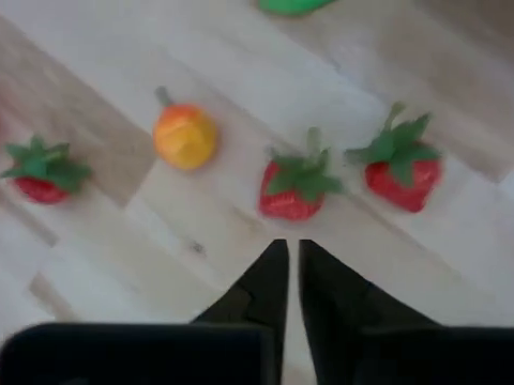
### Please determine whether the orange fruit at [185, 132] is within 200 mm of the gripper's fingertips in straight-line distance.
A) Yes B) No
A

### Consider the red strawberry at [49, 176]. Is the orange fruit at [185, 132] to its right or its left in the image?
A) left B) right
B

